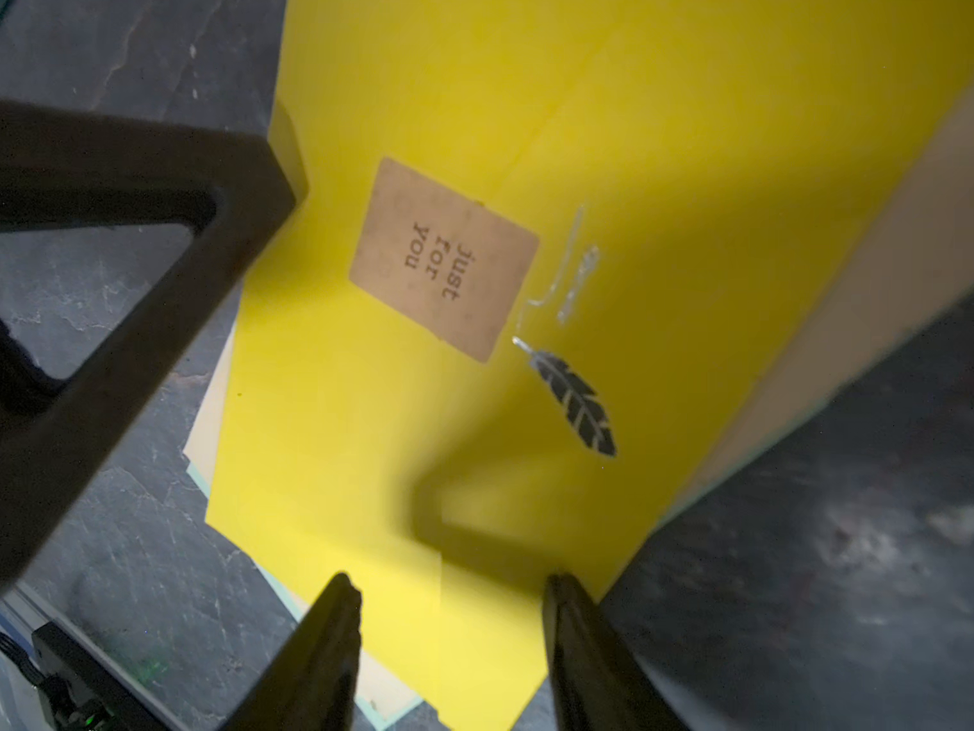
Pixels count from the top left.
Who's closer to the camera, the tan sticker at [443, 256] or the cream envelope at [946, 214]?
The cream envelope.
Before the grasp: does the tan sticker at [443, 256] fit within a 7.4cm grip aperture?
Yes.
